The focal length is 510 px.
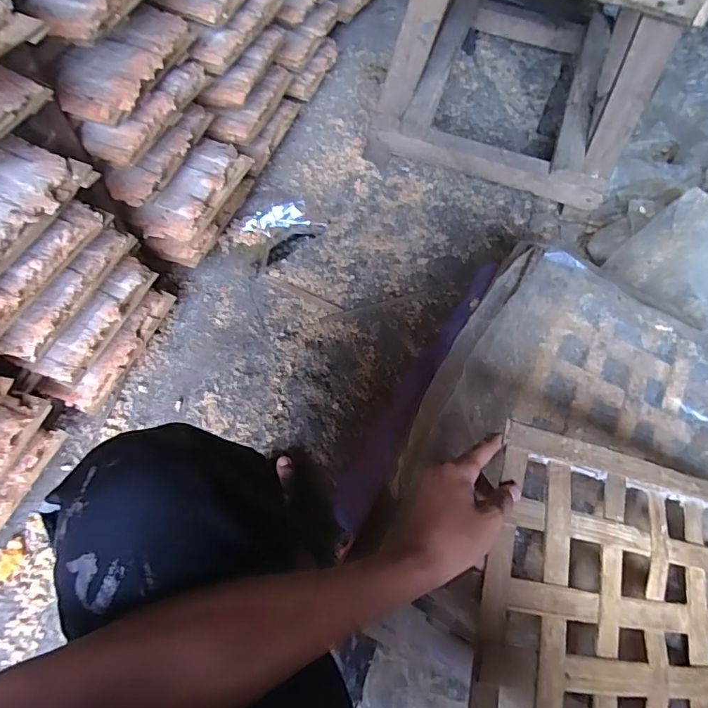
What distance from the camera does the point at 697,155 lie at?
1.05 meters

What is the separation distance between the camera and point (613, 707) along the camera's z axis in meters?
0.45

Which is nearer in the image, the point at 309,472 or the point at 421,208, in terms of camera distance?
the point at 309,472

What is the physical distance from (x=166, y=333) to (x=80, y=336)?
21.9 cm

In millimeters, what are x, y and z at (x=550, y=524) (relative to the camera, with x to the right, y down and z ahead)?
(174, 149, 457)

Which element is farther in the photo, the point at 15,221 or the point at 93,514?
the point at 15,221

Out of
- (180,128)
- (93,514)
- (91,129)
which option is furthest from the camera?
(180,128)

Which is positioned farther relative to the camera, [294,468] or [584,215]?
[584,215]

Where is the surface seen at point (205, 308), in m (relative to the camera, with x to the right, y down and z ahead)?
(-0.286, -0.090, 0.989)

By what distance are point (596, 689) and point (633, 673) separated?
0.05 m

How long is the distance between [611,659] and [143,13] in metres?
0.94

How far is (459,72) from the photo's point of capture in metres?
1.26

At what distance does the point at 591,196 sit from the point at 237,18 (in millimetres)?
712

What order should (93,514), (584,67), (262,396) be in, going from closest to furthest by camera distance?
(93,514) < (262,396) < (584,67)

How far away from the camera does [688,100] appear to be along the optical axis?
1180 mm

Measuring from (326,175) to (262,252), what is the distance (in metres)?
0.25

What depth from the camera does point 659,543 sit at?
1.693 feet

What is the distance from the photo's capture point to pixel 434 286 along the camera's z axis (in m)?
1.02

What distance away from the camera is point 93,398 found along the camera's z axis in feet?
2.67

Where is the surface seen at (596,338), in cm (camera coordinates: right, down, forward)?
(33.5, -2.2, 69.9)

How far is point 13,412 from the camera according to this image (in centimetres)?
70.7

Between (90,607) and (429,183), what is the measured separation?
1.03m

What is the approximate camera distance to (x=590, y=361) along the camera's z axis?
68.7 cm
